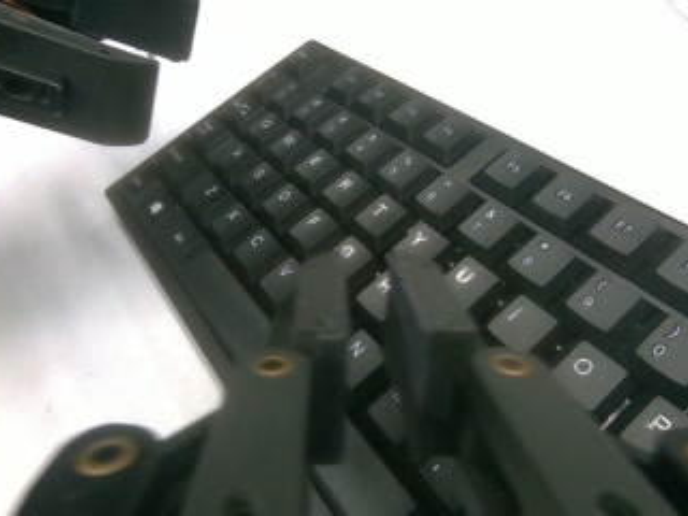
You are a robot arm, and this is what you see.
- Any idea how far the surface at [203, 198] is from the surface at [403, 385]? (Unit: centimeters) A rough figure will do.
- About 13 centimeters.
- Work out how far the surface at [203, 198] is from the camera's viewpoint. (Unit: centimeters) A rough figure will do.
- Depth: 19 centimeters.
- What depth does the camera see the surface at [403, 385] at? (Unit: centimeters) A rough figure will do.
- 9 centimeters.
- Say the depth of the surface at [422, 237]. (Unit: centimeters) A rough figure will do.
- Estimated at 15 centimeters.
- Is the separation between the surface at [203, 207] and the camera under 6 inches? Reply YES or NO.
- NO
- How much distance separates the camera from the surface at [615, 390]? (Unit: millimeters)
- Looks like 110 millimeters.
